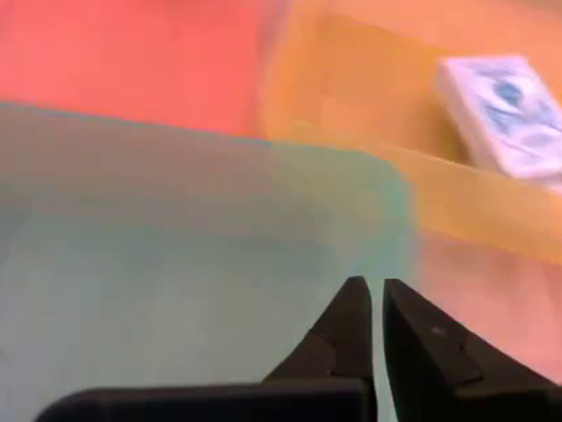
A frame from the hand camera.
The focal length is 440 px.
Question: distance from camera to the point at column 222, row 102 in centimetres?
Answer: 26.3 cm.

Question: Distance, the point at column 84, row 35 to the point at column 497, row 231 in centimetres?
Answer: 26.4 cm.

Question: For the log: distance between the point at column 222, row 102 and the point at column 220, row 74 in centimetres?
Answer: 2.3 cm.

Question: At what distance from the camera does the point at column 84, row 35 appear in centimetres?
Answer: 27.7 cm.

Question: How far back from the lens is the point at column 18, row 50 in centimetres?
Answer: 26.4 cm.

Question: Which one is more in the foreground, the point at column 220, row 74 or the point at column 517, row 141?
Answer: The point at column 517, row 141.

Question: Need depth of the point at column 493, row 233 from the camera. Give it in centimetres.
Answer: 22.4 cm.

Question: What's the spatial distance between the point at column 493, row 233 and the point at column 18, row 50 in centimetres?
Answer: 28.2 cm.

